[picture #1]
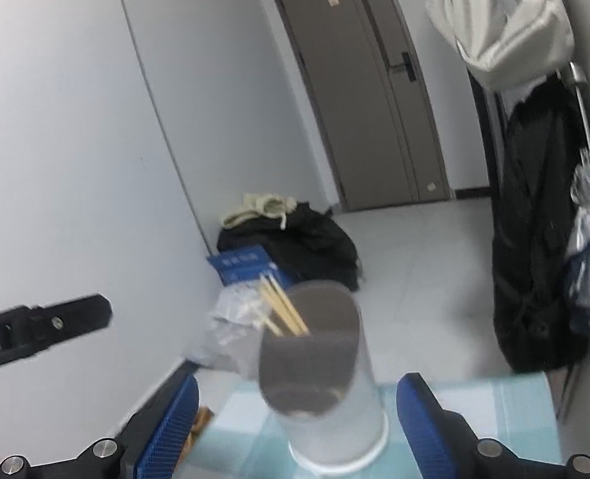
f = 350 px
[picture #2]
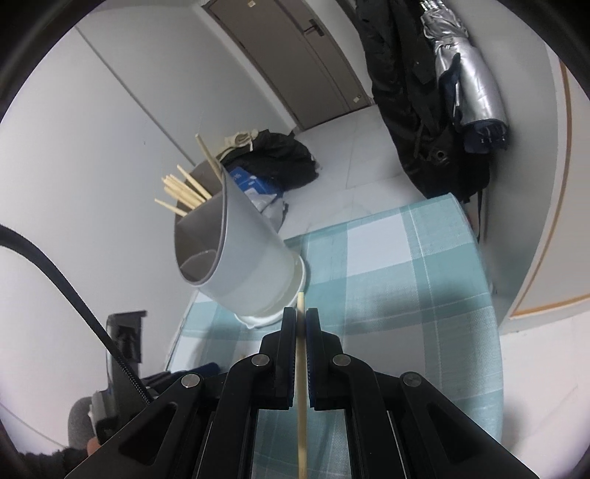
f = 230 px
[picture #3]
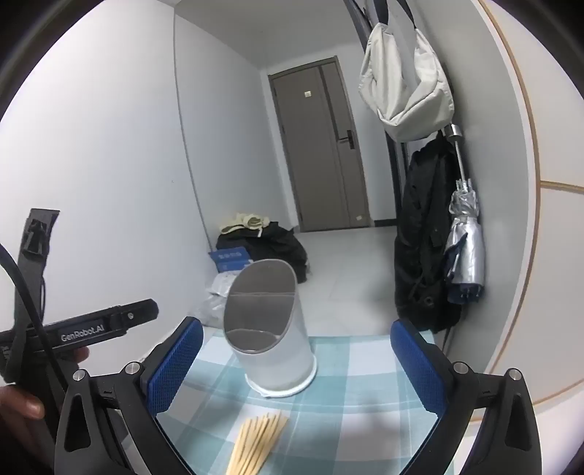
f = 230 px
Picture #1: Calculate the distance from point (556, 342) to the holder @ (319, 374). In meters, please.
about 0.352 metres
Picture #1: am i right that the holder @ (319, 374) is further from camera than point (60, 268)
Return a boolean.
false
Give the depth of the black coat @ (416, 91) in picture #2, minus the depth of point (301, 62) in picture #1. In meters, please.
-2.156 metres
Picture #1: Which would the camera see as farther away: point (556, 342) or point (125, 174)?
point (125, 174)
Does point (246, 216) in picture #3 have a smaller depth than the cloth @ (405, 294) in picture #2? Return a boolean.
false
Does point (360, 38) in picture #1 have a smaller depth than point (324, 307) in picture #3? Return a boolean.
false
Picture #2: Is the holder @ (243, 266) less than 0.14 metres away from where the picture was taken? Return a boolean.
false
